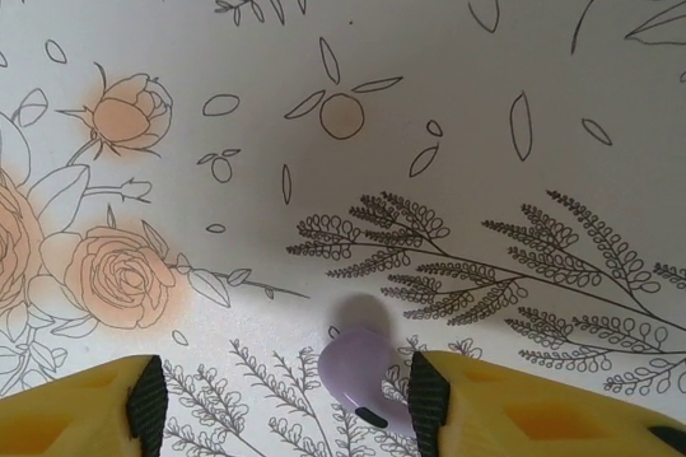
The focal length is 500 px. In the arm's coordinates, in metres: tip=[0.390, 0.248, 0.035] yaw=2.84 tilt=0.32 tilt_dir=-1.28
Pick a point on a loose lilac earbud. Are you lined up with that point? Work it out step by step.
Loose lilac earbud: at (359, 372)
Spot straight below the gripper: (304, 326)
Offset right in the picture: about 0.013 m
Offset up in the picture: about -0.007 m
Picture right, in the arm's axes = (cos(yaw), sin(yaw)) = (cos(2.84), sin(2.84)) = (-0.955, 0.297)
Picture up, in the arm's axes = (-sin(yaw), cos(yaw)) = (-0.297, -0.955)
Move = offset right * picture right + offset up * picture up = 0.013 * (-0.955, 0.297) + (-0.007) * (-0.297, -0.955) = (-0.010, 0.011) m
New position = tip + move = (0.390, 0.248) + (-0.010, 0.011) = (0.380, 0.259) m
Distance to move = sqrt((-0.010)^2 + 0.011^2) = 0.015 m
Lined up (within 0.02 m)? 0.015 < 0.02, so yes
